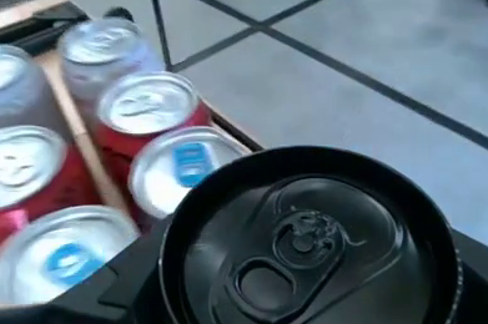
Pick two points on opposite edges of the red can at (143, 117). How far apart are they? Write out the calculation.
True span ≈ 6.3 cm
Opposite edges: (102, 154), (188, 80)
Span in pixels = √((188 − 102)² + (154 − 80)²) = 113 px
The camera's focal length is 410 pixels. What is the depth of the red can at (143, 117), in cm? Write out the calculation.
Depth = focal length × true span ÷ span in pixels = 410 × 6.3 ÷ 113 = 22.9 cm
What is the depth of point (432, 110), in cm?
176.7
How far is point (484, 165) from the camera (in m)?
1.539
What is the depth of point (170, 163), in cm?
17.7
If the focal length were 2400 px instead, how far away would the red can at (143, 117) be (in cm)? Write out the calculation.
Depth = focal length × true span ÷ span in pixels = 2400 × 6.3 ÷ 113 = 133.8 cm
